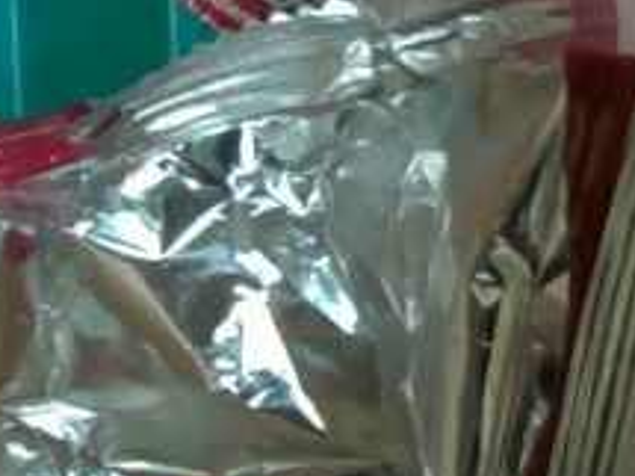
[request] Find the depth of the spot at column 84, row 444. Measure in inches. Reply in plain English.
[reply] Roughly 3.7 in from the viewpoint.
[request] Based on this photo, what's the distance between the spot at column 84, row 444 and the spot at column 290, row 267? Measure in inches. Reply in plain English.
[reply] Estimated: 1.0 in.
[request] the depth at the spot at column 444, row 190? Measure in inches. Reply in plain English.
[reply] The spot at column 444, row 190 sits about 3.2 in away.
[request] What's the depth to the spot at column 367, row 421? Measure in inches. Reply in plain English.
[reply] Roughly 3.3 in.
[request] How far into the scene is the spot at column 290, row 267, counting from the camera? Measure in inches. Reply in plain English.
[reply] I'd say 3.5 in.
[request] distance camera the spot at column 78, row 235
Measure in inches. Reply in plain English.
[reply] About 3.8 in.
